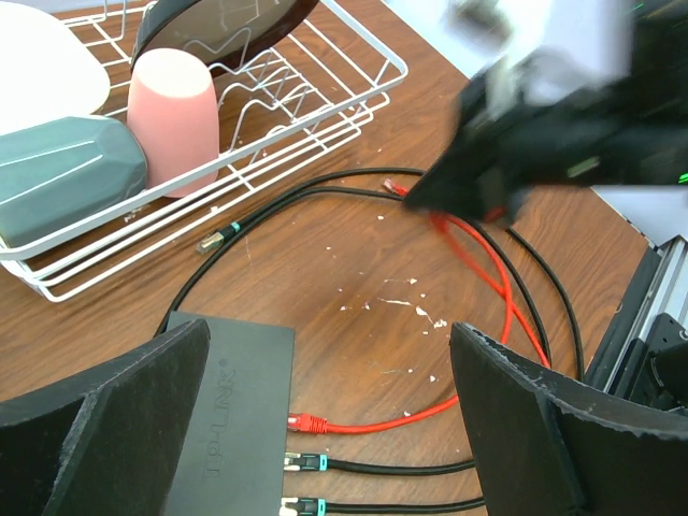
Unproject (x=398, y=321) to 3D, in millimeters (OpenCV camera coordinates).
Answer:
(47, 60, 418)

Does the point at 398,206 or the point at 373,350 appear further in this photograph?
the point at 398,206

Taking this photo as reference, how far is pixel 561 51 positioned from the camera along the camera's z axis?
65.0 cm

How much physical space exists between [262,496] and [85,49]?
1.319 ft

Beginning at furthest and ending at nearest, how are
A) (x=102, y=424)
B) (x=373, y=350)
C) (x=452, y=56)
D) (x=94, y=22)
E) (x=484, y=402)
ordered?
(x=452, y=56) → (x=94, y=22) → (x=373, y=350) → (x=484, y=402) → (x=102, y=424)

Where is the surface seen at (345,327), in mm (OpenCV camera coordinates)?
(-5, 62, 396)

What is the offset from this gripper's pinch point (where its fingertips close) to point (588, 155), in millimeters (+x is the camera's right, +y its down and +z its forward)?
(146, -86, 93)

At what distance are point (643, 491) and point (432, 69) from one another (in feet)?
2.38

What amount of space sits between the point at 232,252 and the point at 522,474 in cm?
34.5

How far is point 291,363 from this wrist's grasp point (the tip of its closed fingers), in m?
0.20

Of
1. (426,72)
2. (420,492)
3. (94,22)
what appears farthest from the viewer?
(426,72)

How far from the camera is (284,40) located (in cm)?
57.2

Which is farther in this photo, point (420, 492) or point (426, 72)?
point (426, 72)

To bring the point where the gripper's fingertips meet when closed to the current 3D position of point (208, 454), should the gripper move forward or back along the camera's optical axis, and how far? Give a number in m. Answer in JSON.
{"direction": "forward", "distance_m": 0.135}

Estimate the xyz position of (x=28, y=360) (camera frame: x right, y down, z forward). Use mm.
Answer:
(-230, 71, 296)

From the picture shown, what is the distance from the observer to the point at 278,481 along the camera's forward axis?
0.950 feet

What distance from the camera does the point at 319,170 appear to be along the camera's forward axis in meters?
0.48

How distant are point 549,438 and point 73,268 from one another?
366mm

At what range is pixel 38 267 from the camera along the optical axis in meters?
0.32

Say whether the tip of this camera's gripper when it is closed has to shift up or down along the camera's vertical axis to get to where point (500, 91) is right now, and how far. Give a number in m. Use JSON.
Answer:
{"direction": "up", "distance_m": 0.127}

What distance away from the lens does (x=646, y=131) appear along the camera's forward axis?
0.22 metres

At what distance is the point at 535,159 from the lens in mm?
259

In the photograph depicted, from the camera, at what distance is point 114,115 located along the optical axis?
1.323ft

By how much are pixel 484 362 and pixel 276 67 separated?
1.712ft

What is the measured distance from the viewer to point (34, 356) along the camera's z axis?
0.30 metres

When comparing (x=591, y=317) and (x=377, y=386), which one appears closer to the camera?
(x=377, y=386)

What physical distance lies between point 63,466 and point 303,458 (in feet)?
0.85
